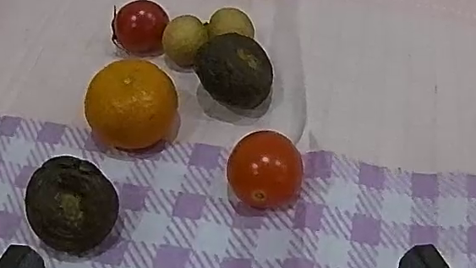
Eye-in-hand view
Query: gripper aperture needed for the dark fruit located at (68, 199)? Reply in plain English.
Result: The dark fruit located at (68, 199): about 3.9 centimetres.
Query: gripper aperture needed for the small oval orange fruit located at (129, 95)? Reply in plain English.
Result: The small oval orange fruit located at (129, 95): about 4.1 centimetres.
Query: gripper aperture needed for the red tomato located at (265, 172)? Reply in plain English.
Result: The red tomato located at (265, 172): about 3.0 centimetres.
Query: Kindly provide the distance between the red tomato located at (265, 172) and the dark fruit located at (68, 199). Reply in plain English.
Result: Around 7.8 centimetres.
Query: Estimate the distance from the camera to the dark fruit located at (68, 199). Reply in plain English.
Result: 19.5 centimetres, roughly.
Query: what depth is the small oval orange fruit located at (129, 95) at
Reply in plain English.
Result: Close to 22.0 centimetres.
